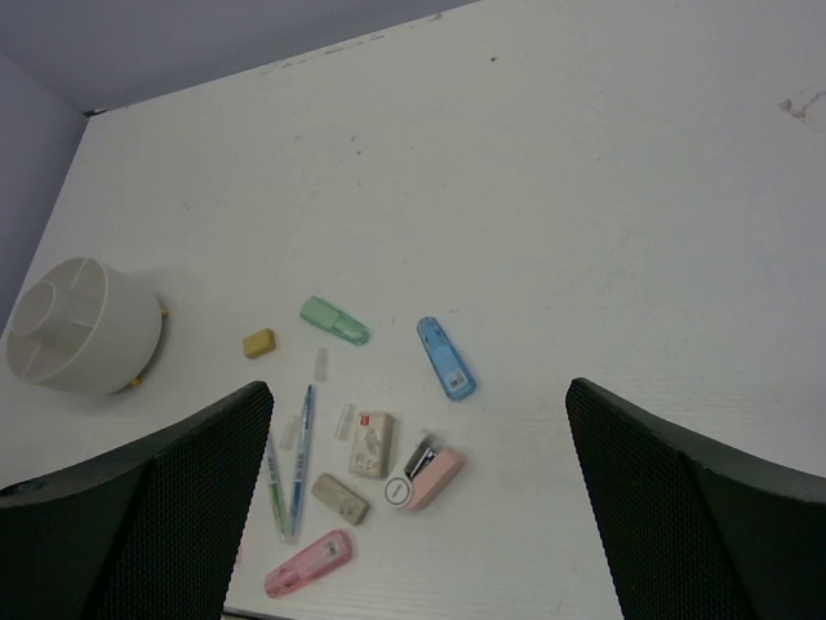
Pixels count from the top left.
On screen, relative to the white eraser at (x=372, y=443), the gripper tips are higher.
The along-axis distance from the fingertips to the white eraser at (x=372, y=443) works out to 12 centimeters.
